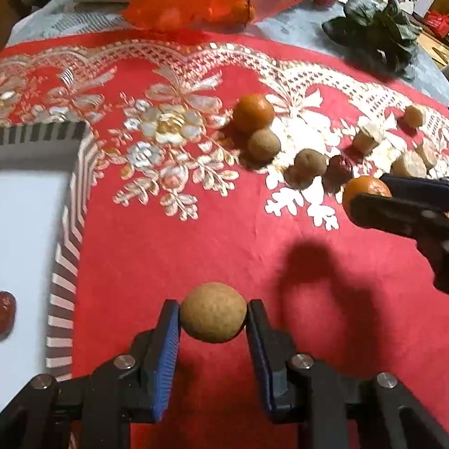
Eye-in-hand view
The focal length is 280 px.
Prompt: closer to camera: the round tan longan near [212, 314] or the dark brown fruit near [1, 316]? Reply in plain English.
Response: Closer: the round tan longan

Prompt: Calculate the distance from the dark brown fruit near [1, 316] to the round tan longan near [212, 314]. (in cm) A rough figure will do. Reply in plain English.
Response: I get 13 cm.

